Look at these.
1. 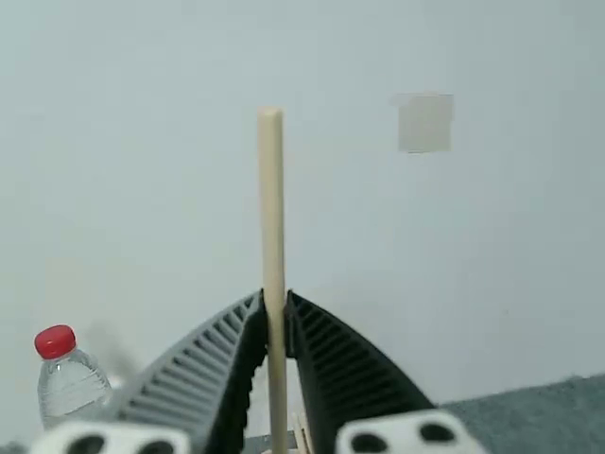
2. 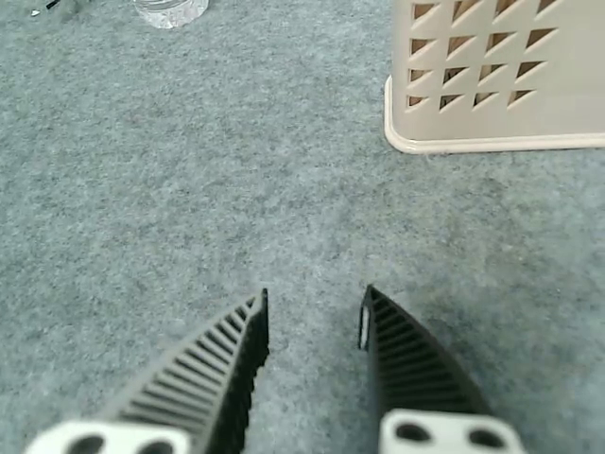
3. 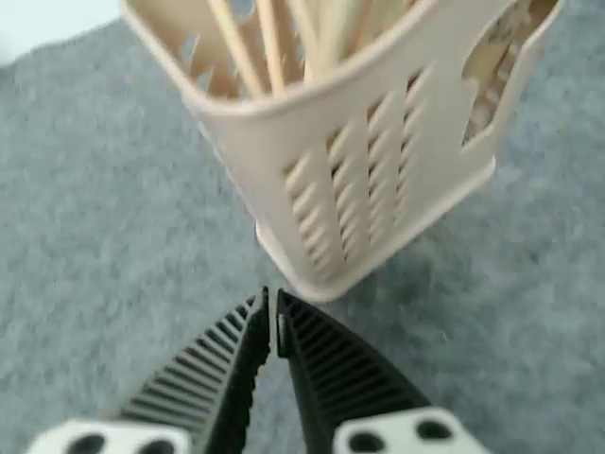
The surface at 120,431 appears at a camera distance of 7.3 cm.
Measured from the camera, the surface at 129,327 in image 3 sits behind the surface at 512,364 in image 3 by 3.5 cm.
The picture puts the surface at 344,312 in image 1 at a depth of 51.3 cm.
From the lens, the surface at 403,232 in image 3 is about 20.8 cm away.
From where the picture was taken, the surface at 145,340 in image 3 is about 22.7 cm away.
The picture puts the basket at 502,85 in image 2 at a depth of 19.2 cm.
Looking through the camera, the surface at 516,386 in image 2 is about 16.3 cm away.
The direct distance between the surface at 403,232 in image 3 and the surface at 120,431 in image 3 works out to 16.1 cm.
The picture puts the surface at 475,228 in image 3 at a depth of 21.2 cm.
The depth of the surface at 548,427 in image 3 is 18.7 cm.
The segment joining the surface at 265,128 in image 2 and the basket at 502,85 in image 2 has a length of 11.7 cm.
